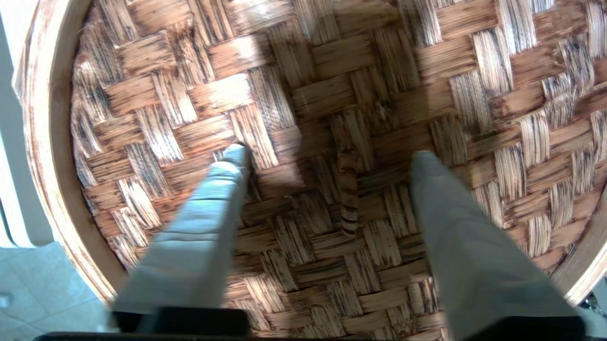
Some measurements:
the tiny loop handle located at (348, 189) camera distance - 140 millimetres.
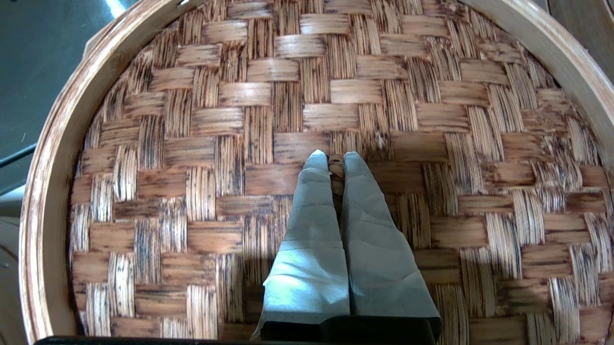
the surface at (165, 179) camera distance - 139 millimetres.
